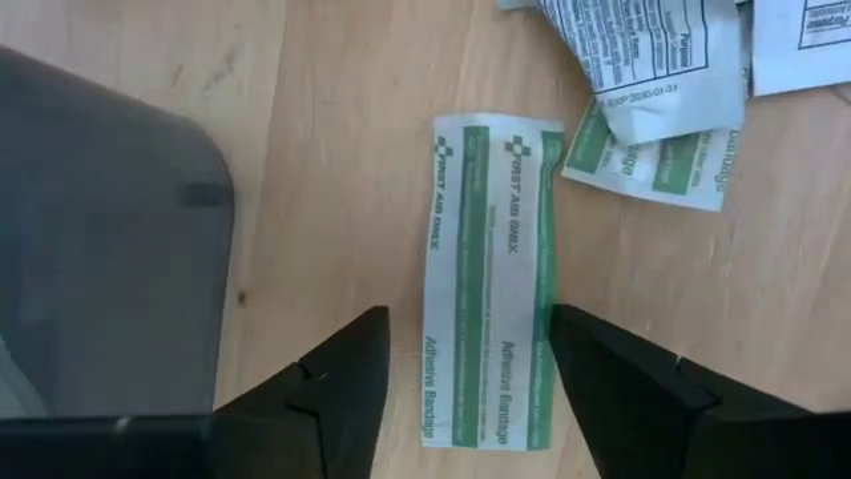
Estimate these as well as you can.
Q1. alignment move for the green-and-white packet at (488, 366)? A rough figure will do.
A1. Correction is 1 cm right and 1 cm down.

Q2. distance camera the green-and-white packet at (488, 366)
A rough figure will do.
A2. Looks like 11 cm.

